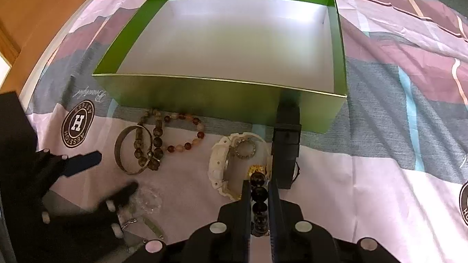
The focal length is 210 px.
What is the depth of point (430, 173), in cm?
19.7
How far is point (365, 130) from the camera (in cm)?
22.4
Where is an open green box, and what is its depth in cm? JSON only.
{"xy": [229, 47], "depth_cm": 27.8}
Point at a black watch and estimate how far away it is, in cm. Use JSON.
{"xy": [286, 146], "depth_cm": 15.7}
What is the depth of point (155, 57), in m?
0.28
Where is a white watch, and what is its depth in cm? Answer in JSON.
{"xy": [225, 164], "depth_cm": 18.3}
